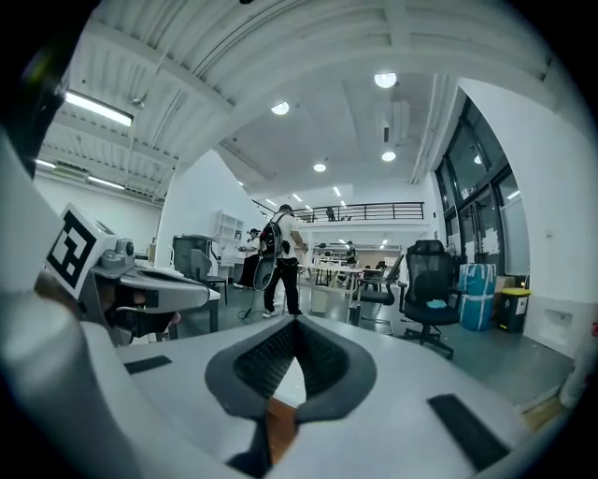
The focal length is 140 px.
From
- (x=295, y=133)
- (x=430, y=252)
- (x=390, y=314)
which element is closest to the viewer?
(x=430, y=252)

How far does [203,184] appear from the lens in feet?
8.770

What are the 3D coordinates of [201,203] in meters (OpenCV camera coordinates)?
(-2.153, -0.905, 2.691)

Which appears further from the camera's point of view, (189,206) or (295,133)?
(295,133)

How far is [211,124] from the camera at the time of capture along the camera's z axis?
4.380 feet

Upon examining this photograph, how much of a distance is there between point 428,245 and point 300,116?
198.23 inches

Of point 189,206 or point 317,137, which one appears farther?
point 317,137

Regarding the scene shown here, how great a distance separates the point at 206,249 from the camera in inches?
80.89

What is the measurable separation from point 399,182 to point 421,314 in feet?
21.151

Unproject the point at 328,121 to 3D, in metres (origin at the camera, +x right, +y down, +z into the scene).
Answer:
(0.965, -4.058, 3.733)

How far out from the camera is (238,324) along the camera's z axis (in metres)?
1.472

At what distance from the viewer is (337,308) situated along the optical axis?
231.4 centimetres

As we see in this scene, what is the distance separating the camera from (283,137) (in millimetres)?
4609

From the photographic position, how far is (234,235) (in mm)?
3731

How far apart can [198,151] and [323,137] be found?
450.1 cm

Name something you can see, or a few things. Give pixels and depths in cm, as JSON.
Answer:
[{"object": "black office chair", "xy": [429, 267], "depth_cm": 117.9}]

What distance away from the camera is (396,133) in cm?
334.3

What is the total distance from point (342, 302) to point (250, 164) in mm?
7110
